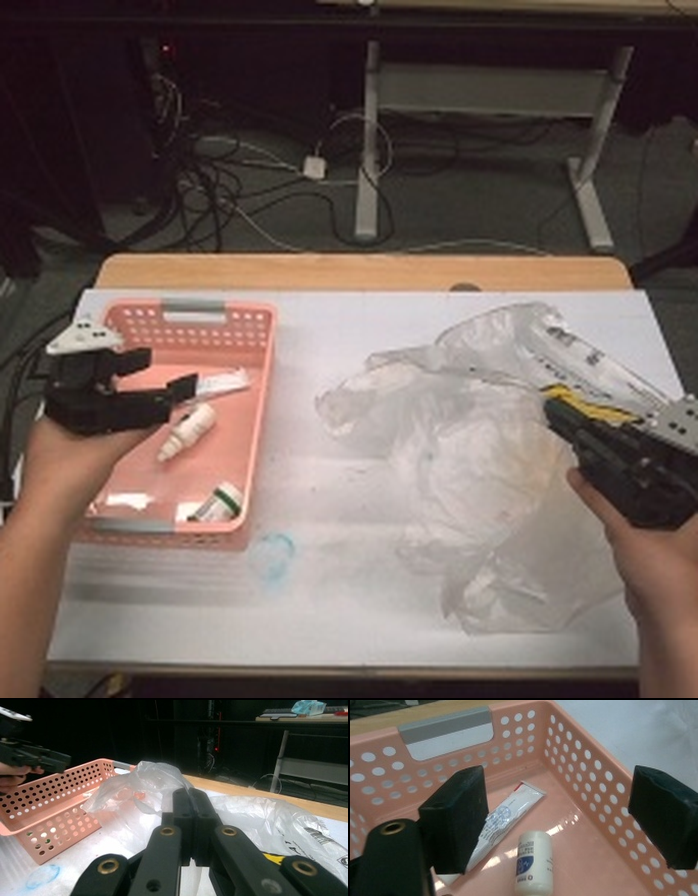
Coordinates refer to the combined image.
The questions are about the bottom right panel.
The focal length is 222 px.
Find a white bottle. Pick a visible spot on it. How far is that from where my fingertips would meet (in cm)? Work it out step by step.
Where the fingertips would meet: at (556, 785), depth ≈ 10.8 cm
White bottle: at (532, 868), depth ≈ 17.5 cm
Forward = object depth − fingertip depth = 17.5 − 10.8 = 6.7 cm
Right of the fingertips ≈ -1.6 cm
Down from the fingertips ≈ 6.3 cm
Distance = √(forward² + right² + down²) = √(6.7² + (-1.6)² + 6.3²) = 9.3 cm
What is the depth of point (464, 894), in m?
0.187
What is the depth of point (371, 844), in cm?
6.3
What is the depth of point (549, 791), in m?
0.262
